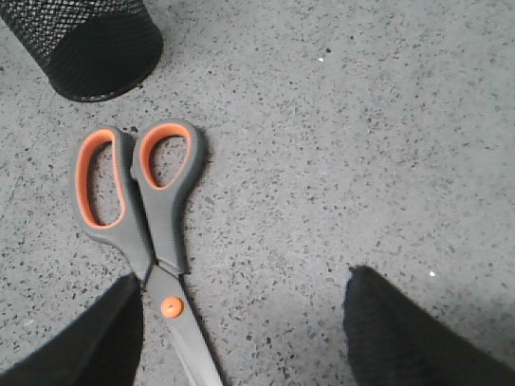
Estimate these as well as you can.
To measure how far the scissors at <145, 231> is from the gripper, holding the tape's zero end at the scissors at <145, 231>, which way would the tape run as seen from the camera, right or left?
[A] right [B] left
=> [A]
Which side should I shove the orange pivot at <173, 306> from, right or left, so it slides out of the frame across the closer side edge?
[A] left [B] right
=> [B]
